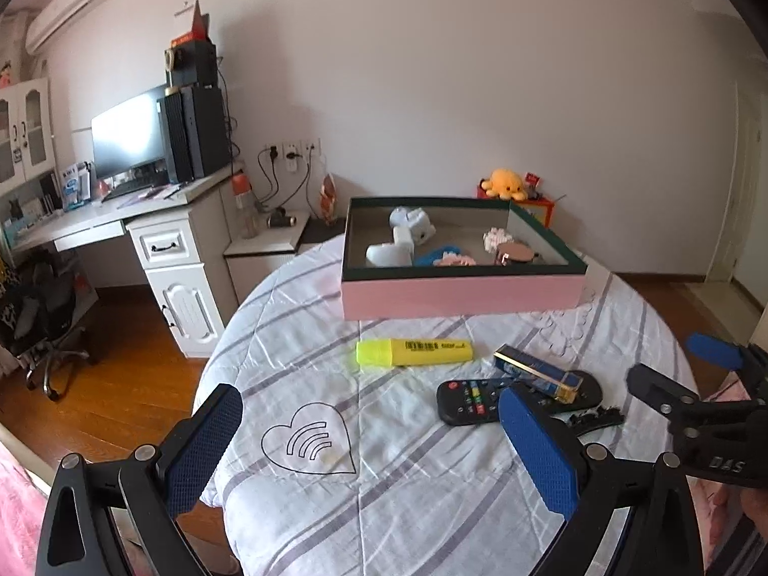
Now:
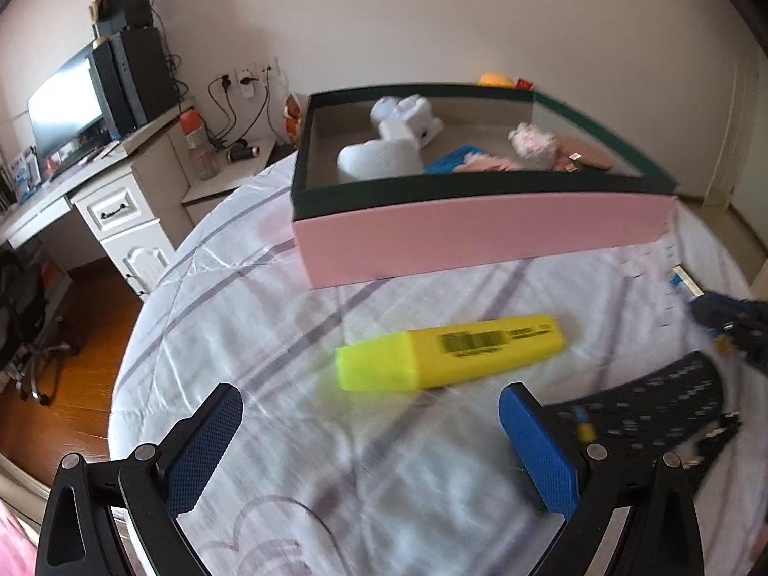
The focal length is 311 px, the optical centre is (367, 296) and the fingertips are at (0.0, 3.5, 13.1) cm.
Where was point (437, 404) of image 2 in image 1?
[401, 373]
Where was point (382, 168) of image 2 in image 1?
[390, 260]
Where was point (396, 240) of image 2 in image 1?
[392, 298]
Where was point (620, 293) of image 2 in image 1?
[526, 336]
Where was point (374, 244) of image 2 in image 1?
[381, 299]
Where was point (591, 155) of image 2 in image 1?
[519, 254]
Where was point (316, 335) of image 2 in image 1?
[345, 340]
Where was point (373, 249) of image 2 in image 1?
[380, 301]
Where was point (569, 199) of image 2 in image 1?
[503, 280]
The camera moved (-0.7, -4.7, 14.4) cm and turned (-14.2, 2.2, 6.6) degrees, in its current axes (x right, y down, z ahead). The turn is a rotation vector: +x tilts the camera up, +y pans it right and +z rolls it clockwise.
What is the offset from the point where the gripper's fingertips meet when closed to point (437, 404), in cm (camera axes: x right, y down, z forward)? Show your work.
In image 1: (401, 373)
Lens distortion: small
Without the rotation = (401, 373) rotated by (14.2, -2.2, -6.6) degrees = (392, 291)
Disparity in y = 291 − 404 = -113 px
Pixels from centre = 291 − 296 = -5 px
Depth = (focal length × move down − pixels from centre × move ahead) ÷ disparity = (311 × (-4.7) − (-5) × 14.4) ÷ (-113) = (-1461.7 − (-72)) ÷ (-113) = -1389.7 ÷ (-113) = 12.3 cm
Right of the camera ≈ 2.9 cm
Down from the camera ≈ 4.6 cm
Offset = (right, down, depth) − fingertips = (2.9, 4.6, 12.3) − (0.0, 3.5, 13.1) = (2.9, 1.1, -0.8) cm
If I closed now, would that point be between the fingertips? maybe
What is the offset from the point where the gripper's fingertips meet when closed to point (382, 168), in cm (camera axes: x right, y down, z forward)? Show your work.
In image 1: (390, 260)
Lens distortion: too large to triangulate
Estimated depth ≈ 15.8 cm
Right of the camera ≈ 0.8 cm
Down from the camera ≈ -6.9 cm
Offset = (right, down, depth) − fingertips = (0.8, -6.9, 15.8) − (0.0, 3.5, 13.1) = (0.8, -10.4, 2.7) cm
If I closed now, would that point be between the fingertips? no
